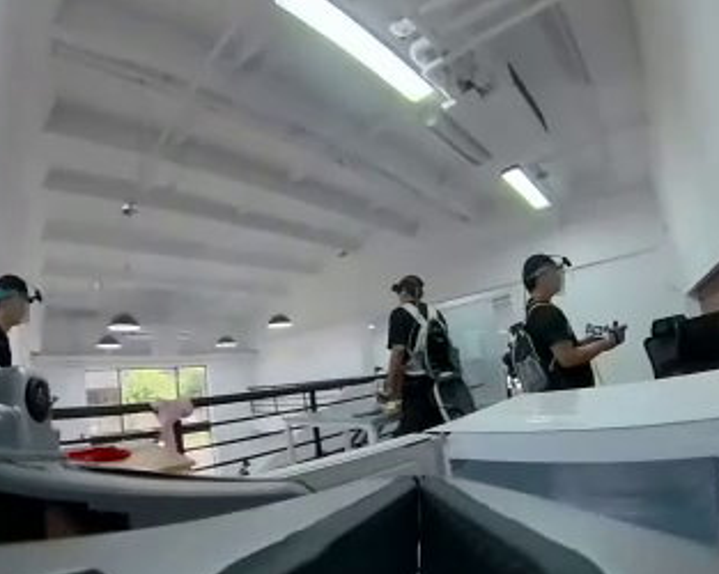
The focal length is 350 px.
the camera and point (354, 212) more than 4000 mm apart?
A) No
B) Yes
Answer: B) Yes
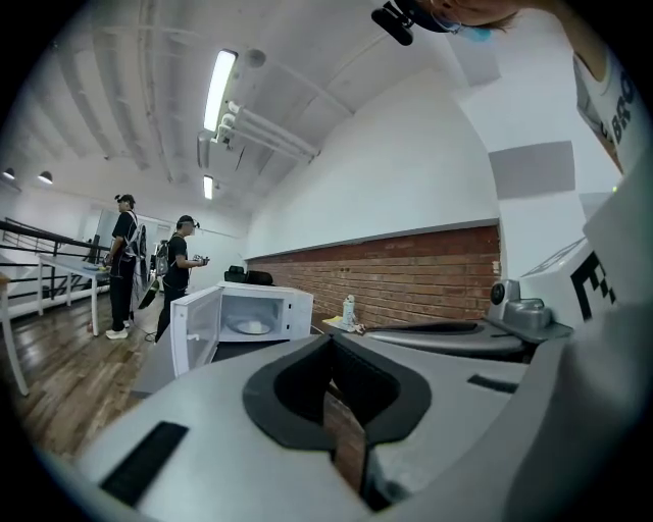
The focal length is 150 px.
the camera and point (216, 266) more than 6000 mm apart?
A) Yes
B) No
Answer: B) No
